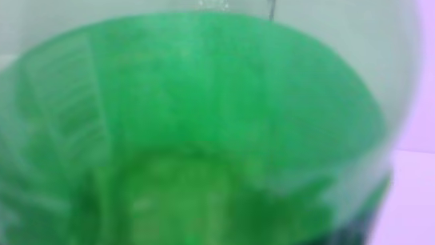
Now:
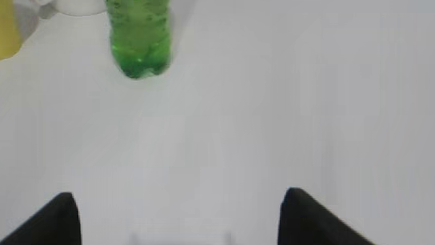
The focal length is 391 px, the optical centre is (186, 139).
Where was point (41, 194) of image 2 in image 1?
out of view
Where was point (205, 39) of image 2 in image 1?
out of view
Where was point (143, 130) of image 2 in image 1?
out of view
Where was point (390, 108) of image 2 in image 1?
out of view
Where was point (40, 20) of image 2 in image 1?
out of view
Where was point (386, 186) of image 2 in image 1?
out of view
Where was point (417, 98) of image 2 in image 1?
out of view
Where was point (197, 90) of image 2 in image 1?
out of view
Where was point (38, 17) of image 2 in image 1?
out of view
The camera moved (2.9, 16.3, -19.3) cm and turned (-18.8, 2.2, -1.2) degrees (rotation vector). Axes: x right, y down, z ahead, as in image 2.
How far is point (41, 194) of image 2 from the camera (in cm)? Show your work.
In image 1: out of view, so can't triangulate
Depth by eye ≈ 27.5 cm
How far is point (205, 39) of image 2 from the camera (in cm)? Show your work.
In image 1: out of view, so can't triangulate
Depth by eye ≈ 37.4 cm
